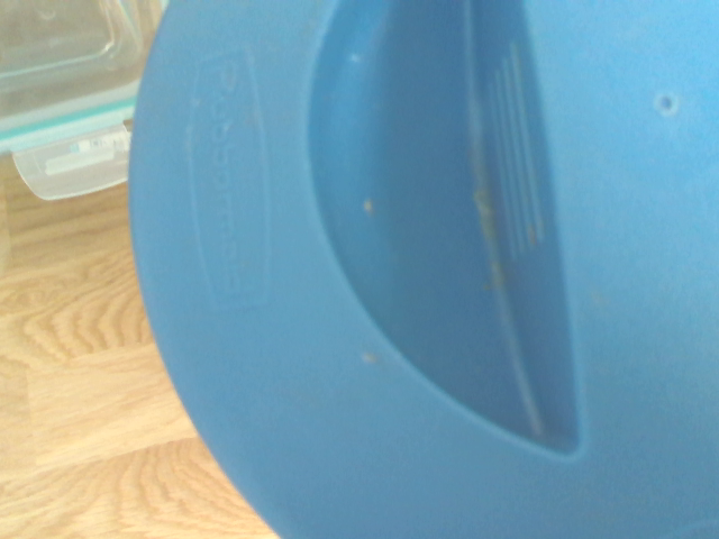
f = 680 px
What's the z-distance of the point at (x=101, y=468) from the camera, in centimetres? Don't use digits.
Thirty-two centimetres.
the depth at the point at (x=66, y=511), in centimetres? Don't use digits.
Thirty-one centimetres.
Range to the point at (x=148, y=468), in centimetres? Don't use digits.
Thirty-two centimetres.
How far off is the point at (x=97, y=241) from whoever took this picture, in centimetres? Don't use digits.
Thirty-five centimetres.
